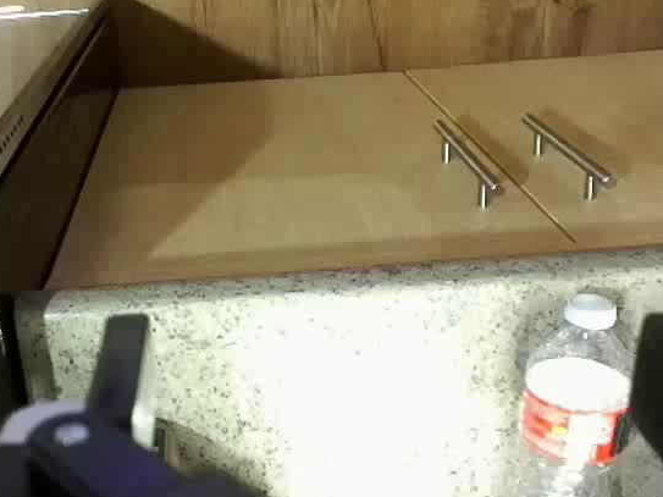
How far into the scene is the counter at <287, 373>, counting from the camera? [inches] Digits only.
23.2

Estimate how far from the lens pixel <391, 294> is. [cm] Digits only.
57.7

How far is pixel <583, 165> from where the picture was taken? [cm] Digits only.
84.2

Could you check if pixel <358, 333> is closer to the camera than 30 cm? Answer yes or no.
No

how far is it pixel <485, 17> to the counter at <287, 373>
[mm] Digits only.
970

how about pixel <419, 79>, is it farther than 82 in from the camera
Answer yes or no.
No

